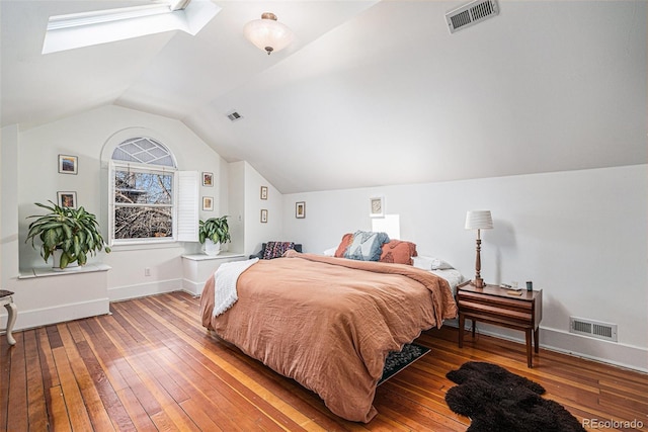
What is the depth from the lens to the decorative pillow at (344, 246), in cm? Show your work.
Edges: (350, 232), (338, 257)
Real size across the line of sight ≈ 36.7 cm
Size in the image = √((350 - 338)² + (257 - 232)²) = 28 px
Focal length ≈ 300 px
Distance from the camera = focal length × real size / size in the image = 300 × 36.7 / 28 = 393.2 cm
